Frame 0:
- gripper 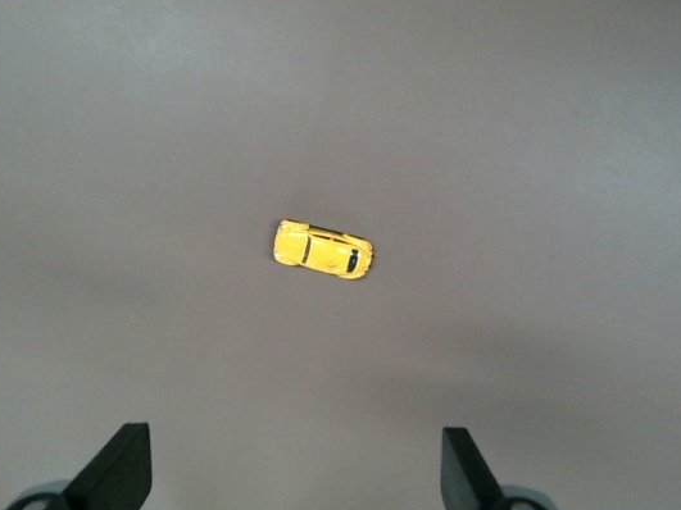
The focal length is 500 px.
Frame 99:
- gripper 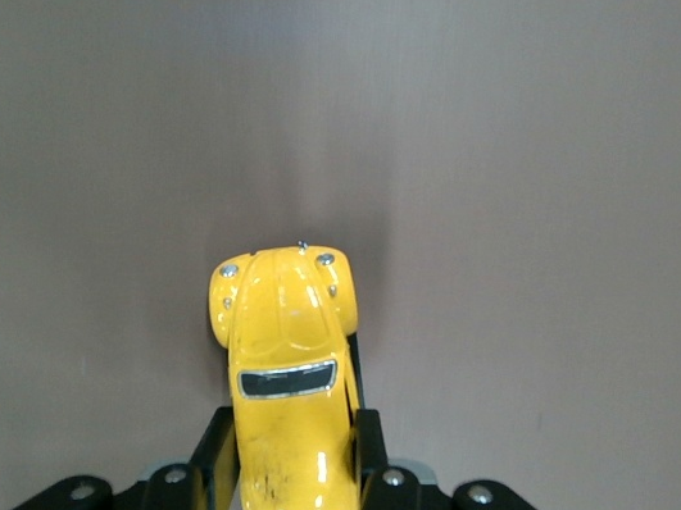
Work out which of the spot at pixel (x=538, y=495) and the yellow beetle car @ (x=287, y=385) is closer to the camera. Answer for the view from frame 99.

The yellow beetle car @ (x=287, y=385).

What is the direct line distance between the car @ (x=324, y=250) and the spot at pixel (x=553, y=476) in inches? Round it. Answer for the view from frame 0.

15 in.

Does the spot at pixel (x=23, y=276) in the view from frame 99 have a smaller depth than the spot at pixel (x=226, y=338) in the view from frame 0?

Yep.

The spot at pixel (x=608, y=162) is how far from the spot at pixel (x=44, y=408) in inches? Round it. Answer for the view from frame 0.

28 in.

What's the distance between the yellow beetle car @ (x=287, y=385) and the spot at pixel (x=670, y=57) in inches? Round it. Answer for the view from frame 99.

7 in.

